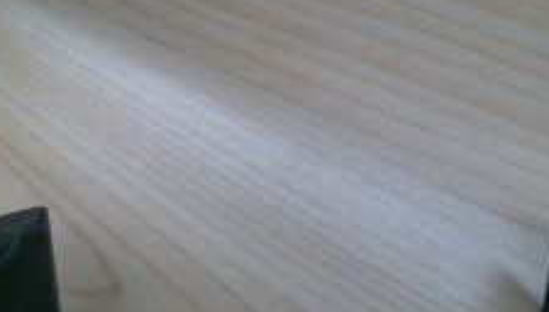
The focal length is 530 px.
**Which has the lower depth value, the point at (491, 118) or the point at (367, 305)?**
the point at (367, 305)

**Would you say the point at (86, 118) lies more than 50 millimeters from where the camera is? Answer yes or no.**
yes

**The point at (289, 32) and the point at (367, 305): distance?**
72 millimeters

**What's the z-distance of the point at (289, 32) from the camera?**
138 millimeters

